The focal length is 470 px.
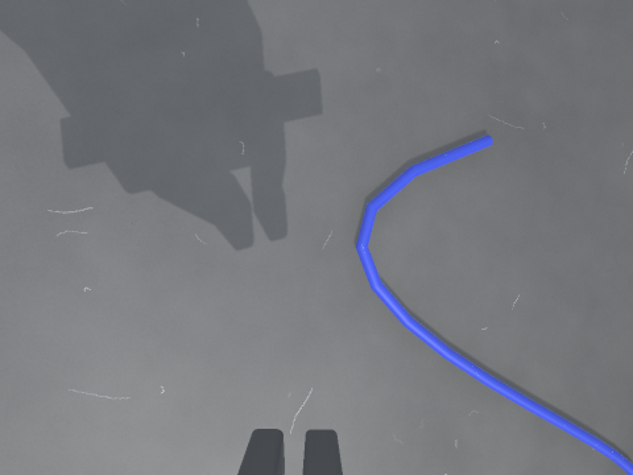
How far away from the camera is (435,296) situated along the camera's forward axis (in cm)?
21.7

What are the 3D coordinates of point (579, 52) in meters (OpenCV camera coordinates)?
(0.138, -0.097, 0.245)

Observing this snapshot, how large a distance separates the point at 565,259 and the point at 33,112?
246 millimetres

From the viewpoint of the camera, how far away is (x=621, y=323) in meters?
0.25

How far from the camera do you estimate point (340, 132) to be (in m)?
0.21

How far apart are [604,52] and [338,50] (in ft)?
0.49

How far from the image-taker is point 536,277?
0.763 feet

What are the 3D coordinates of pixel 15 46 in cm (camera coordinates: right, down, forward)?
(-11.1, -7.0, 17.3)

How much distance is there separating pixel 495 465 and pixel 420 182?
0.454 ft

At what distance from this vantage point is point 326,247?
0.667ft

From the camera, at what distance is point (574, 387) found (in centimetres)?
23.6

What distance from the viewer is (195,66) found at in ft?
0.63

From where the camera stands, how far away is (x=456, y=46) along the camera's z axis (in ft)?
0.74

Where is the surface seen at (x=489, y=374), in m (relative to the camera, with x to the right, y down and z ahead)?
(0.083, 0.065, 0.223)

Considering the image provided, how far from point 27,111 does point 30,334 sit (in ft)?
0.27

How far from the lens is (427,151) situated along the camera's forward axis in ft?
0.72
